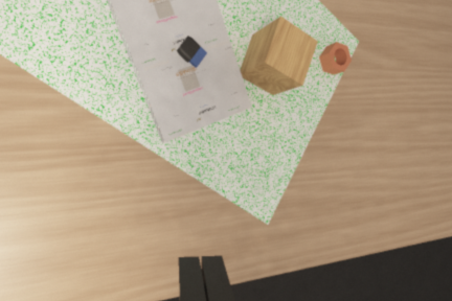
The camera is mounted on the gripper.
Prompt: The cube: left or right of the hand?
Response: It's right for the cube.

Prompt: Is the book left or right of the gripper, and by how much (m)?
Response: Best guess: 0.030 m to the left.

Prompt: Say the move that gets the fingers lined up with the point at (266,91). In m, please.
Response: 0.123 m to the right and 0.070 m up, roughly.

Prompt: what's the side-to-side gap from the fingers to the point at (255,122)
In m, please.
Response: Roughly 0.107 m to the right.

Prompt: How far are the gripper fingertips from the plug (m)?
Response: Around 0.343 m to the plug.

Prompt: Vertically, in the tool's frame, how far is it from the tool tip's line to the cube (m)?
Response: The cube is 0.112 m up.

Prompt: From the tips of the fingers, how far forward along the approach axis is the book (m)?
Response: 0.323 m forward.

